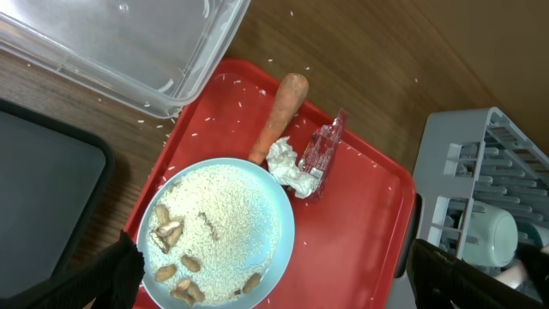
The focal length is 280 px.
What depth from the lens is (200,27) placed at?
0.33 m

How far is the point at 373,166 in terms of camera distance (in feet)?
1.49

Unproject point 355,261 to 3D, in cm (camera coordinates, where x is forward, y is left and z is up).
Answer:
(43.2, -12.6, -16.5)

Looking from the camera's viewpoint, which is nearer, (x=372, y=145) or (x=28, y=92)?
(x=28, y=92)

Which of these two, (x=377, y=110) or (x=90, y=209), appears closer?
(x=90, y=209)

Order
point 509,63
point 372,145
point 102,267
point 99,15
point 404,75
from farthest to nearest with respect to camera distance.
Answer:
1. point 509,63
2. point 404,75
3. point 372,145
4. point 99,15
5. point 102,267

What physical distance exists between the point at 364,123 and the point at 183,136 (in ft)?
0.94

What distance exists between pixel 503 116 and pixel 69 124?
2.025ft

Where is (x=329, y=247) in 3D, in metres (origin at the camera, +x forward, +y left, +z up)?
(0.409, -0.081, -0.136)

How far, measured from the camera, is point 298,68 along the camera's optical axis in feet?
1.30

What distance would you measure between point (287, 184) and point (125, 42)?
240 millimetres

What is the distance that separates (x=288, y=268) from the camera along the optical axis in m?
0.38

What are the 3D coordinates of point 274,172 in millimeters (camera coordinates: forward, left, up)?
(339, 1, -20)

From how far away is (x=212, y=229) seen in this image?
12.69 inches

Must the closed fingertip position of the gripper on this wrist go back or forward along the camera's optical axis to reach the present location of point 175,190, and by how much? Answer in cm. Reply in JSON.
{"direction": "forward", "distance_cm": 20.9}

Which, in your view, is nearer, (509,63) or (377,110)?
(377,110)

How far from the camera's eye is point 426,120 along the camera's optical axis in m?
0.53

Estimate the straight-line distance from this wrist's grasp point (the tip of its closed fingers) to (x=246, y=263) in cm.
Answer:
26.8

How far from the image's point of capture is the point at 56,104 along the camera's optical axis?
264 mm

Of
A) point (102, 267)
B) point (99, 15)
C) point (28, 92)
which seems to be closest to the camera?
point (102, 267)

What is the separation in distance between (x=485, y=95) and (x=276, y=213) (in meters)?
0.59

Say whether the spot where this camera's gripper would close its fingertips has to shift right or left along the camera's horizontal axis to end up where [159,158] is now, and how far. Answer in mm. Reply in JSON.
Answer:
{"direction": "left", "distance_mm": 120}

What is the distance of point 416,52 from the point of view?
1.710ft

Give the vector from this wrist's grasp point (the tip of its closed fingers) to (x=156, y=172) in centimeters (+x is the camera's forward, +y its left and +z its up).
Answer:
(19.5, 12.3, 1.5)

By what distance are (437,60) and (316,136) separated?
36.3 cm

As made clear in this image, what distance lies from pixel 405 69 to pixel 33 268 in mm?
584

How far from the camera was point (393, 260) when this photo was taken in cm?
45.4
